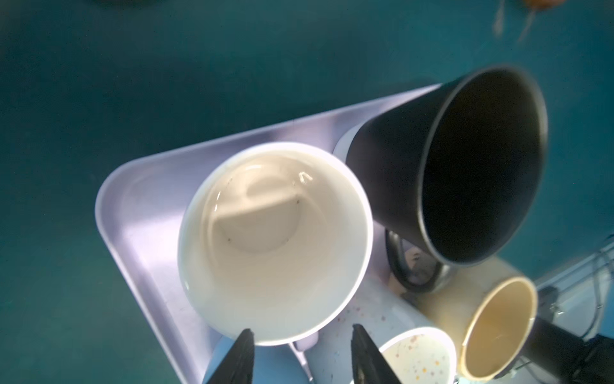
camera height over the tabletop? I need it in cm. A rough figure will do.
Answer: The camera is at 17 cm.
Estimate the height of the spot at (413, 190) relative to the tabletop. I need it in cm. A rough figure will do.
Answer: Its height is 10 cm.
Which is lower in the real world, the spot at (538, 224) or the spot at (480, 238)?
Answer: It's the spot at (538, 224).
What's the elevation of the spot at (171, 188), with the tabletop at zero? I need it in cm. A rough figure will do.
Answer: Its height is 0 cm.
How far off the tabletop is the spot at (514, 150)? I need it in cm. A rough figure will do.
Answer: It's 9 cm up.
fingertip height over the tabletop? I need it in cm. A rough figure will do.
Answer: The drop is 10 cm.
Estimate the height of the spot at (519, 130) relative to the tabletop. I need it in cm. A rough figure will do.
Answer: It's 9 cm up.
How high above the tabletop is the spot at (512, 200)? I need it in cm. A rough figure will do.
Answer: Its height is 10 cm.
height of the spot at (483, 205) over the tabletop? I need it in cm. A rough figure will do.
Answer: It's 8 cm up.
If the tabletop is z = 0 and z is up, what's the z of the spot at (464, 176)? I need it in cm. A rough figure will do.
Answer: Its height is 7 cm.
